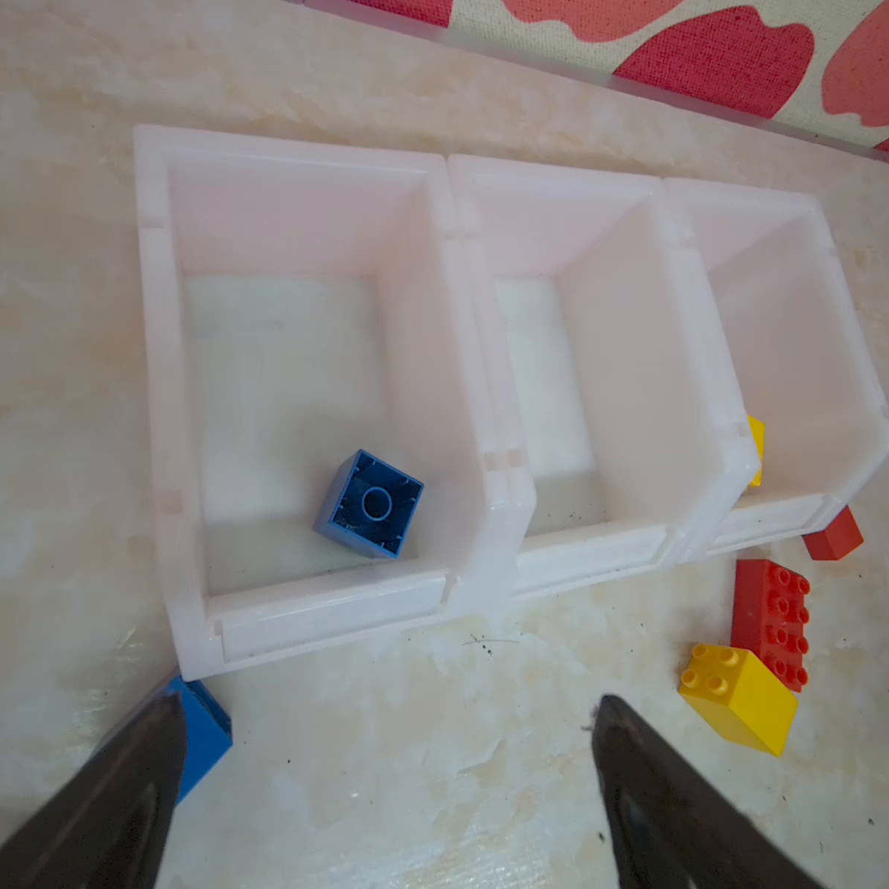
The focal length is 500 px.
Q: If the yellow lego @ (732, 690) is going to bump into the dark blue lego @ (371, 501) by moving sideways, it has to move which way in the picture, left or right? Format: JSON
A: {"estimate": "left"}
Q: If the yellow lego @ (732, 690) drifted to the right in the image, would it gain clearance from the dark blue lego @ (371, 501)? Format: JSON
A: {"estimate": "yes"}
